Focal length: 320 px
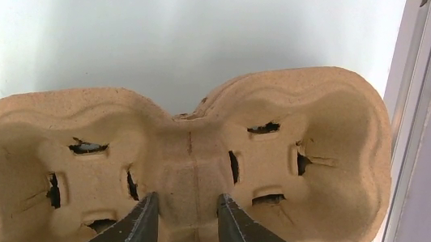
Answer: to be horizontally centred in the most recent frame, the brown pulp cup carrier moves right.
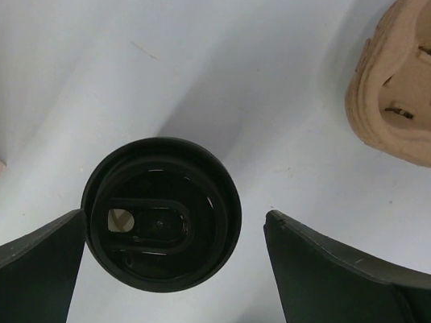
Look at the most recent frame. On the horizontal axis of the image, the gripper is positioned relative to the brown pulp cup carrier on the left.
